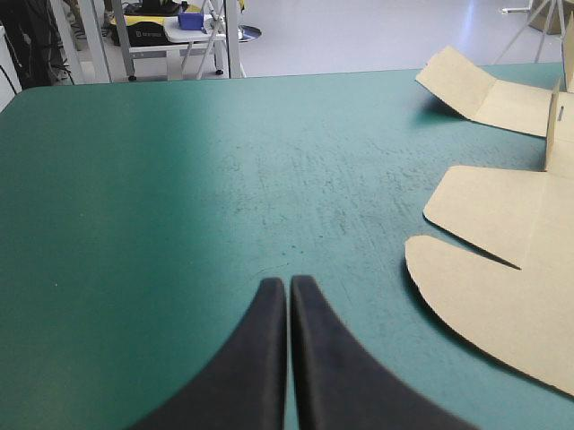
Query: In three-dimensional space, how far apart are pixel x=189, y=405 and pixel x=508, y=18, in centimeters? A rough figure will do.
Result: 425 cm
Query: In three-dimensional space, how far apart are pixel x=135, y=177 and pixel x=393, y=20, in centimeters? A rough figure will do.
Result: 355 cm
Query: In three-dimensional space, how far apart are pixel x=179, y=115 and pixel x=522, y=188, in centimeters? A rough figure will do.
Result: 45 cm
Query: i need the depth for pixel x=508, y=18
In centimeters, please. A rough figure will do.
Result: 362 cm
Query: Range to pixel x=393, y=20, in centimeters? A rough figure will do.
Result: 361 cm
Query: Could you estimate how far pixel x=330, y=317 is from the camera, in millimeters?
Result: 93 mm
